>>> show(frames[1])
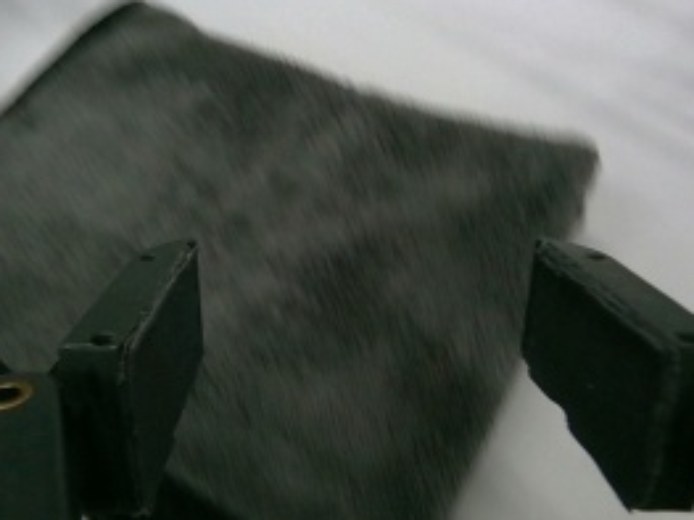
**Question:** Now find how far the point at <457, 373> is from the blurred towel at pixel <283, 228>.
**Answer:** 6.7 cm.

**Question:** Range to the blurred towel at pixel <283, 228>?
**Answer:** 17.3 cm.

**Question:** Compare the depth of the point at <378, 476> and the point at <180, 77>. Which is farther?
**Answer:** The point at <180, 77>.

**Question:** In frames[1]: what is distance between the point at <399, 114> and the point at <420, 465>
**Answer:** 11.2 cm.

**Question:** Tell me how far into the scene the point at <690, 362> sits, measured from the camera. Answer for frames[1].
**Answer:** 6.6 cm.

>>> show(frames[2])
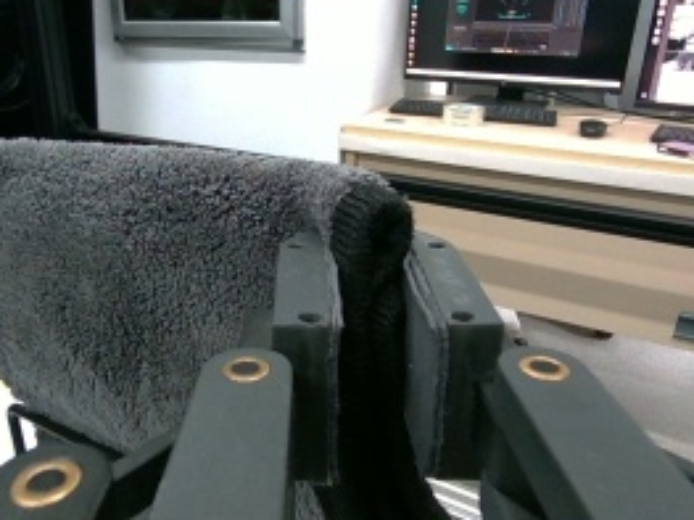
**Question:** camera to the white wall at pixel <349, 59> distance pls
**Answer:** 145.0 cm.

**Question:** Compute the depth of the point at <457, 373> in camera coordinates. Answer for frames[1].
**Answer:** 14.2 cm.

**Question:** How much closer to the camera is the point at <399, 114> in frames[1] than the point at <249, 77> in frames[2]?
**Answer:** 131.0 cm.

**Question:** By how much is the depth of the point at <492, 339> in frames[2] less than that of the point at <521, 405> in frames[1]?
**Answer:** 7.8 cm.

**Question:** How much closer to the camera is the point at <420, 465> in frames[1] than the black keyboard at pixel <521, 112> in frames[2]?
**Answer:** 139.1 cm.

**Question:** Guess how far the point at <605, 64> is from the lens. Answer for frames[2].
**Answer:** 151.0 cm.

